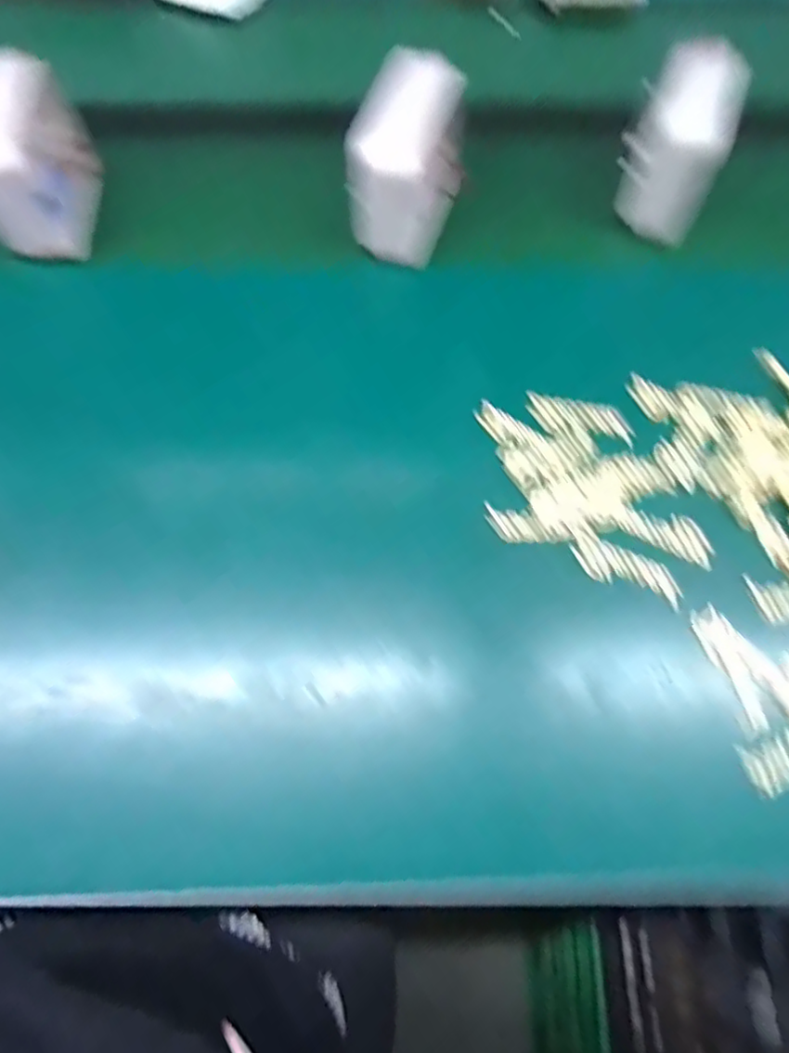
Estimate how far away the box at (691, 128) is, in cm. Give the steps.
Opposite edges: (730, 42), (631, 231)
True size ≈ 17.1 cm
Size in the image = √((730 - 631)² + (231 - 42)²) = 213 px
Focal length ≈ 610 px
Depth = focal length · true size / size in the image = 610 · 17.1 / 213 = 49.0 cm
